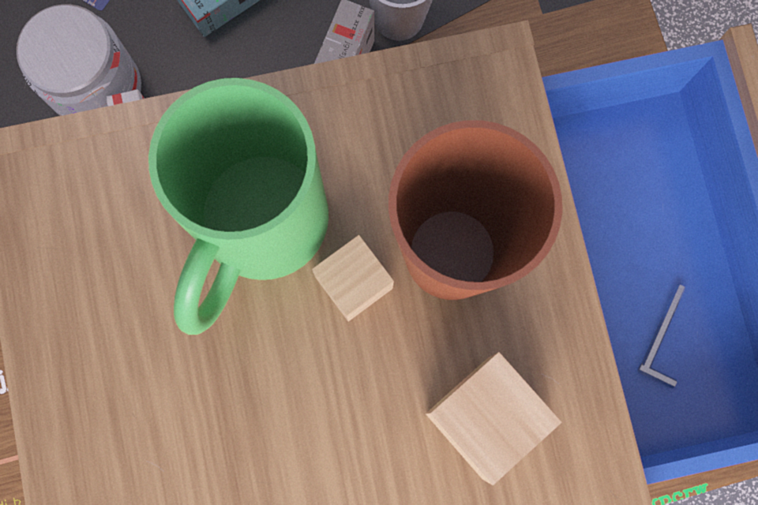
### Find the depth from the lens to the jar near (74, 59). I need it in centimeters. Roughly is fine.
78 centimeters.

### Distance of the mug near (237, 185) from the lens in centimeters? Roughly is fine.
48 centimeters.

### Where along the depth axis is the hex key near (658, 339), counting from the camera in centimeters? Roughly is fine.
55 centimeters.

